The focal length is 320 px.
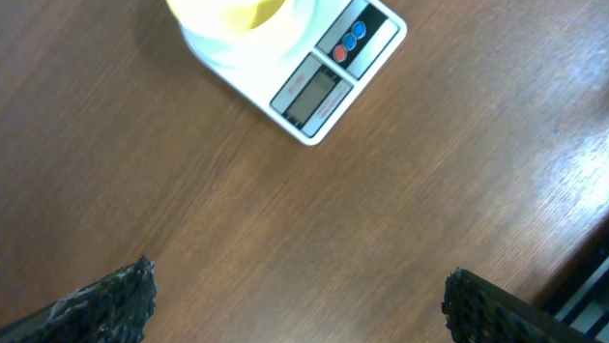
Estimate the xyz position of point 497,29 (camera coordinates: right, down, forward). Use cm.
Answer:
(19.0, -14.0, 30.6)

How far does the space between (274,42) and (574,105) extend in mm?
290

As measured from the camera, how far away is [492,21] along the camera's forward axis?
12.07 inches

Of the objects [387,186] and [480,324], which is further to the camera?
[387,186]

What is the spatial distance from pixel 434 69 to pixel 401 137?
0.250ft

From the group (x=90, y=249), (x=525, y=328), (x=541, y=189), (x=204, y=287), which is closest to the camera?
(x=525, y=328)

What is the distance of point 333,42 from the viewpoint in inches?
12.10

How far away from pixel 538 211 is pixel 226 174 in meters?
0.310

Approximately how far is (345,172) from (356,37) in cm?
13.3

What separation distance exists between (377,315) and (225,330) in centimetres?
15.9

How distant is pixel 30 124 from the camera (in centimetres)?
37.9

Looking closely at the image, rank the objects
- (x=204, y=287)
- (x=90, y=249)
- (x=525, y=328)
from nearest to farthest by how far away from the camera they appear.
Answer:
(x=525, y=328)
(x=204, y=287)
(x=90, y=249)

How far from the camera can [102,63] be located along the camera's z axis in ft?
1.208

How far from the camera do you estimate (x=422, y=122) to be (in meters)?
0.311

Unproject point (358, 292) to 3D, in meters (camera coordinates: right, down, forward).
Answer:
(0.054, 0.121, 0.312)

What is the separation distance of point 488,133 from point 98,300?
1.082 feet

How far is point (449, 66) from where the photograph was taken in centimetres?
31.0

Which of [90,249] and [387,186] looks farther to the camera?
[90,249]

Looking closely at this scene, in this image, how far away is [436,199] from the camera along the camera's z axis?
1.003ft

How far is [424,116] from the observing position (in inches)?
12.25

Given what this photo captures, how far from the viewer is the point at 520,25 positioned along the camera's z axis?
303 mm

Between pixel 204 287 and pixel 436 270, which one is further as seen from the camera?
pixel 204 287

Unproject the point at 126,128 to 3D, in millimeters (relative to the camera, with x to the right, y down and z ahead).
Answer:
(-205, -49, 359)
